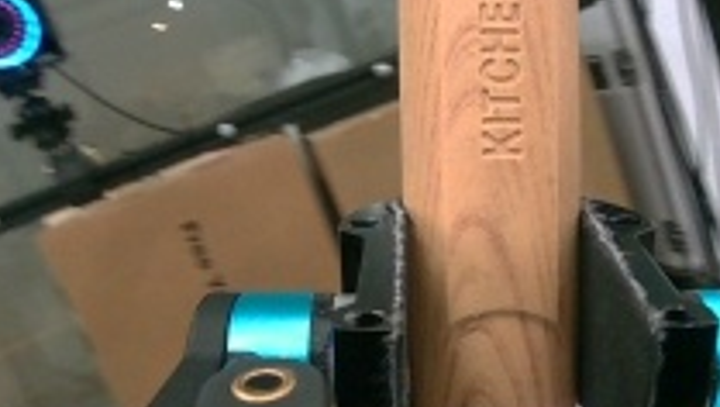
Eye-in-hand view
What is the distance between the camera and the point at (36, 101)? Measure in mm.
roughly 987 mm
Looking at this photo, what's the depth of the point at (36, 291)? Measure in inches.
roughly 98.9 in
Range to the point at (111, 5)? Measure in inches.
roughly 97.3 in
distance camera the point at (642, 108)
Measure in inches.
roughly 79.4 in
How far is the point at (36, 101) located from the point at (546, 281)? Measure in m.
roughly 1.000 m
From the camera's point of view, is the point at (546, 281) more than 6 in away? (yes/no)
no
